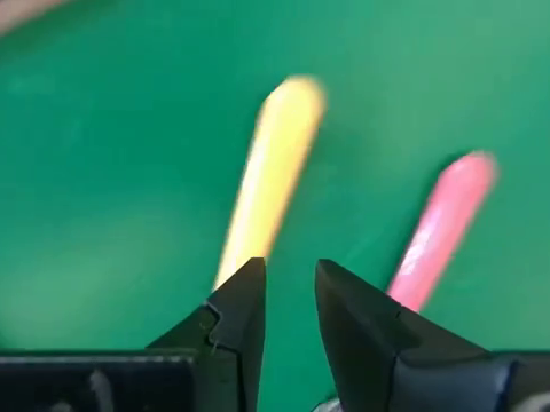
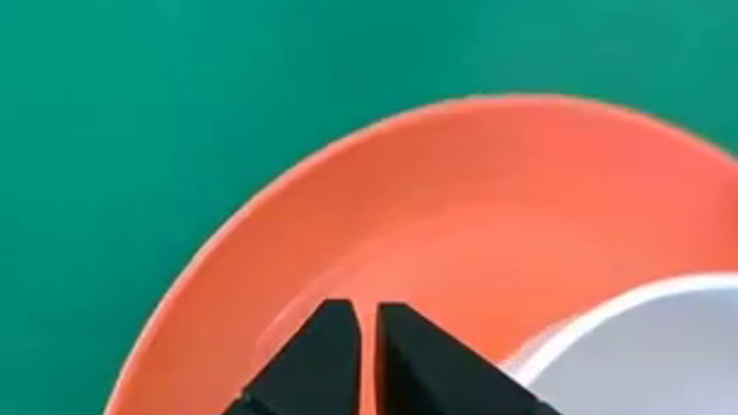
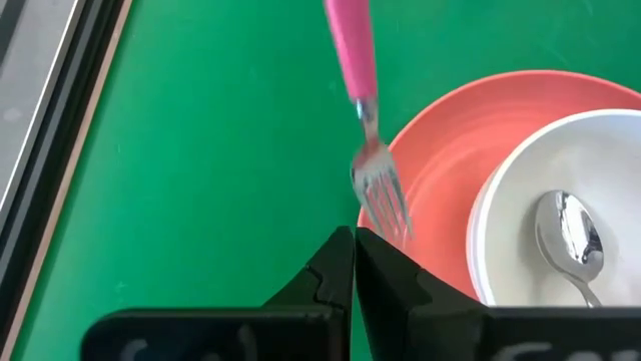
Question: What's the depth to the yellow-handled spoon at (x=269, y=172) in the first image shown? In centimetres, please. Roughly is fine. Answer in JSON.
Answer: {"estimate_cm": 16}

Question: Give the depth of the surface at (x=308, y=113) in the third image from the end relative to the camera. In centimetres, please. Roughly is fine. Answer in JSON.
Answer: {"estimate_cm": 16}

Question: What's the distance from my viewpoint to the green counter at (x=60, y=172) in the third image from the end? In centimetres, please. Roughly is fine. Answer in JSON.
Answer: {"estimate_cm": 15}

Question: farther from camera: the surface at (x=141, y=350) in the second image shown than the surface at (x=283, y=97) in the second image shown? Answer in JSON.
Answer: {"estimate": false}

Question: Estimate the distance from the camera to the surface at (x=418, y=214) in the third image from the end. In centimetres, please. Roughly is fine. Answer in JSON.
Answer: {"estimate_cm": 18}

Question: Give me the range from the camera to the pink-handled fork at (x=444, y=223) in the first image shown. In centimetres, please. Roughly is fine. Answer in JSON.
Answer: {"estimate_cm": 18}

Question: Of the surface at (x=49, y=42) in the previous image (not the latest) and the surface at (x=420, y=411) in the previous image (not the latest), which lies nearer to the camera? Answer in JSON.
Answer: {"estimate": "surface at (x=420, y=411) in the previous image (not the latest)"}

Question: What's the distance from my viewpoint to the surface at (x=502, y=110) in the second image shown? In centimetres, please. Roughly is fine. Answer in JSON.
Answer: {"estimate_cm": 24}

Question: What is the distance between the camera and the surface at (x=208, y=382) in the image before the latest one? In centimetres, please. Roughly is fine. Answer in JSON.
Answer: {"estimate_cm": 22}

